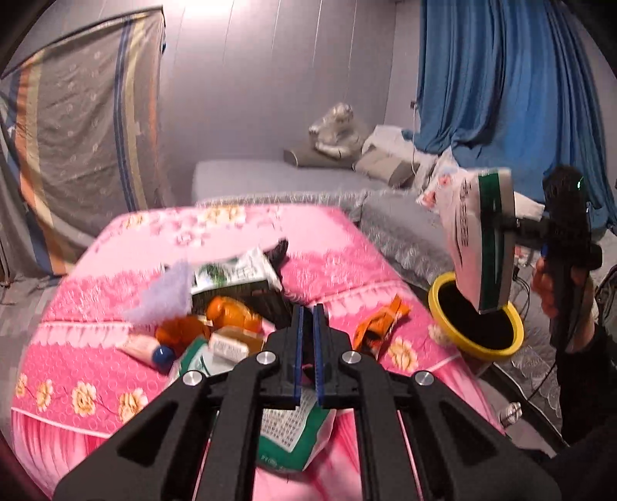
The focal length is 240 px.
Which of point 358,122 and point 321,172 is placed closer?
point 321,172

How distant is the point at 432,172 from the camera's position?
154.5cm

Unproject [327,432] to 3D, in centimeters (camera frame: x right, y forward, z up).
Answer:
(1.7, 16.6, -16.3)

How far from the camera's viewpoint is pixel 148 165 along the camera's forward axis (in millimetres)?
1129

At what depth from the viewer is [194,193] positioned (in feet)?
3.736

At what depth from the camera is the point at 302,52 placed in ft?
5.164

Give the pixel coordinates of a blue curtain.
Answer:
[513,89]

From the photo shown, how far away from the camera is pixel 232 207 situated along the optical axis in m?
0.654

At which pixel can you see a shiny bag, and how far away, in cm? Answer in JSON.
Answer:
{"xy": [336, 131], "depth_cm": 190.6}

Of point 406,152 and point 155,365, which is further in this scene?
point 406,152

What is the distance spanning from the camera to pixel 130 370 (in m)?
0.208

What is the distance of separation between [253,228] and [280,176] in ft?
3.409

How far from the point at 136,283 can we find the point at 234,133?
5.832ft

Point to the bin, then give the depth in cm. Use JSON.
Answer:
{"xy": [476, 347], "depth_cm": 33.1}

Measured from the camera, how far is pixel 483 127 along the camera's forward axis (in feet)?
3.980

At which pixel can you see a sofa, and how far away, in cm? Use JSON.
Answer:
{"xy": [405, 227], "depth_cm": 111.8}

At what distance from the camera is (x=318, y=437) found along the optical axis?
0.507 ft

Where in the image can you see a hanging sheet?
(89,135)

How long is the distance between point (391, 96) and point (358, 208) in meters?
1.767

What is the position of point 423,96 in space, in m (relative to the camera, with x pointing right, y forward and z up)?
(1.034, 1.616, 1.384)

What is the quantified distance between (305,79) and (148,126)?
1424 mm

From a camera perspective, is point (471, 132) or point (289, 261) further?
point (471, 132)

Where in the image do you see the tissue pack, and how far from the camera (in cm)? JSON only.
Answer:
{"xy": [482, 239], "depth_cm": 19.0}
